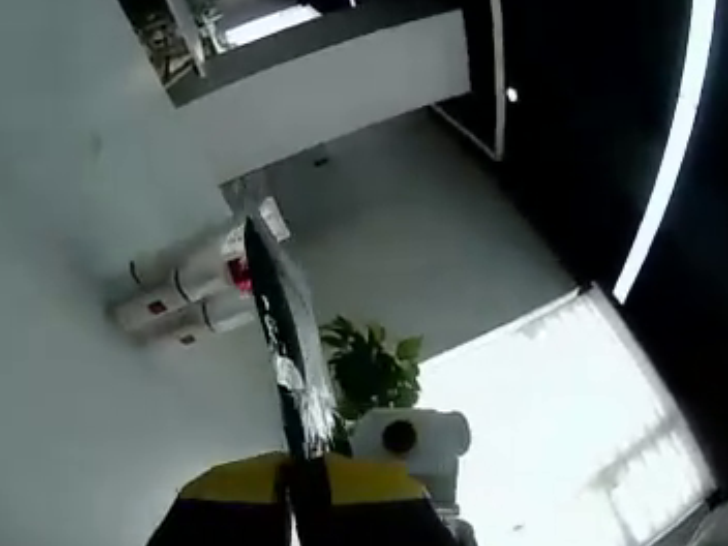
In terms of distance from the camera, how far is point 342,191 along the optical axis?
11.417 feet

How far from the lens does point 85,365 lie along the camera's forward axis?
0.288 metres

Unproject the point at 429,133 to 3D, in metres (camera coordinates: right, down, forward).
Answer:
(0.614, -1.245, 3.794)

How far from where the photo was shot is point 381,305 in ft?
9.528

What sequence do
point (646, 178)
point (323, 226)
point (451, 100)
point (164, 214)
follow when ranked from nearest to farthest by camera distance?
point (164, 214) < point (646, 178) < point (323, 226) < point (451, 100)

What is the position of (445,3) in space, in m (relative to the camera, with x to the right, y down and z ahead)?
(0.652, -1.895, 2.660)

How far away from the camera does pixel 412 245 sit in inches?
123.41

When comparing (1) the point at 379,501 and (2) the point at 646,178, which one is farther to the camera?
(2) the point at 646,178

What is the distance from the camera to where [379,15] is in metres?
2.674

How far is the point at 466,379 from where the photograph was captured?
8.421ft

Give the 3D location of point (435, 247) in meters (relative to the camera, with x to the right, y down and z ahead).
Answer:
(0.514, -0.181, 3.109)

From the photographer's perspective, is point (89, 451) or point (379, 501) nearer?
point (379, 501)

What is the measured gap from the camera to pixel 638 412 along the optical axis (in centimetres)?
225.0

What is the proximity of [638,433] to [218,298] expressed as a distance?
274.1cm

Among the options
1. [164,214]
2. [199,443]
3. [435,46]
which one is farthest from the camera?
[435,46]

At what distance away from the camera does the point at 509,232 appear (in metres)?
3.117

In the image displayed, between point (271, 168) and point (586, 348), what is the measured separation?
290.0 cm

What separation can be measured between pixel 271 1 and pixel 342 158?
3376mm

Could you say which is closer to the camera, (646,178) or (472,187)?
(646,178)

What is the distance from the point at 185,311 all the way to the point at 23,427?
218 millimetres

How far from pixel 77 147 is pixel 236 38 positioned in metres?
5.718

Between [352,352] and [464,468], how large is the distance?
1537 mm

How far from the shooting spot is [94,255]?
36.4 cm
